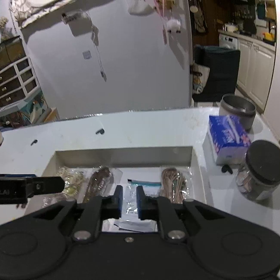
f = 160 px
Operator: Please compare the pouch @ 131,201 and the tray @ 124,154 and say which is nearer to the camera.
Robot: pouch
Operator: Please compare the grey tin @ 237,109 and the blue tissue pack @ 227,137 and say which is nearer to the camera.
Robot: blue tissue pack
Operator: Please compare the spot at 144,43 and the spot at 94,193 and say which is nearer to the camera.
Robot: spot at 94,193
